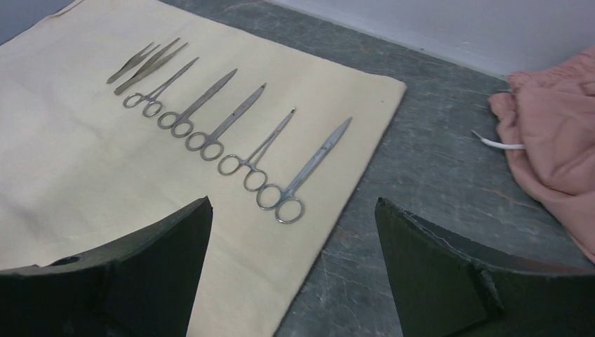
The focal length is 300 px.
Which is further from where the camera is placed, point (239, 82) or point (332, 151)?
point (239, 82)

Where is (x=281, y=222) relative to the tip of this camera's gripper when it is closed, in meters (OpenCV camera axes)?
(-0.014, 0.038, 0.163)

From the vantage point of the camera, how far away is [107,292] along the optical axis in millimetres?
68

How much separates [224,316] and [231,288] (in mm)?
24

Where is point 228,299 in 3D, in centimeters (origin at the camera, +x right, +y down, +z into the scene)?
(-6.1, 11.8, 27.5)

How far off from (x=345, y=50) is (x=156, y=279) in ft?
1.430

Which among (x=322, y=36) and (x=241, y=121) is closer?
(x=241, y=121)

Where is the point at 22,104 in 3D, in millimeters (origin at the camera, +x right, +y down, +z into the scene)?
(-382, -91, 419)

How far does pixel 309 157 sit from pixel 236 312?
0.177 m

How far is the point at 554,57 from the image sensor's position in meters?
0.382

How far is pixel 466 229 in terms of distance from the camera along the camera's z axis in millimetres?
302

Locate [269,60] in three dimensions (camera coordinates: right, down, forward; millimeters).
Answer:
(-38, -159, 443)

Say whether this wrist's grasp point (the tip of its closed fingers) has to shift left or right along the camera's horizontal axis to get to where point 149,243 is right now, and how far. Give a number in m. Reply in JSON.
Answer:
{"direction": "left", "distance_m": 0.041}

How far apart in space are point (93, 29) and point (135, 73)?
0.155 meters

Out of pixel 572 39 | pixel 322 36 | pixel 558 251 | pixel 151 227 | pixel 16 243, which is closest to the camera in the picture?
pixel 151 227

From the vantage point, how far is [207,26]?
1.625 feet

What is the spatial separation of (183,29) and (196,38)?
3.8 cm

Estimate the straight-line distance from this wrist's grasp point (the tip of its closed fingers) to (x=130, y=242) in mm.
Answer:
77

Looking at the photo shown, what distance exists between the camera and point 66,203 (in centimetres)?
33.5

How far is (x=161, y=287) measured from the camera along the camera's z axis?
94 mm

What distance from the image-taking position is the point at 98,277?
0.211ft

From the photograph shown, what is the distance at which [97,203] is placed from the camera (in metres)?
0.333

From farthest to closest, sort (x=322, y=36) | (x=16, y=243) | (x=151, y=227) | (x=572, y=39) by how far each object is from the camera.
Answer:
(x=322, y=36) → (x=572, y=39) → (x=16, y=243) → (x=151, y=227)

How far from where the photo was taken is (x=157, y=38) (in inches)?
19.14

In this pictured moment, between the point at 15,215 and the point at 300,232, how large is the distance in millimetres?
313

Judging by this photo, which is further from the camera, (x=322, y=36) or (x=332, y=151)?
(x=322, y=36)

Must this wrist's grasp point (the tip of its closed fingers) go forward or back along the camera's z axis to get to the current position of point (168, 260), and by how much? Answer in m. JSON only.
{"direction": "back", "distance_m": 0.051}
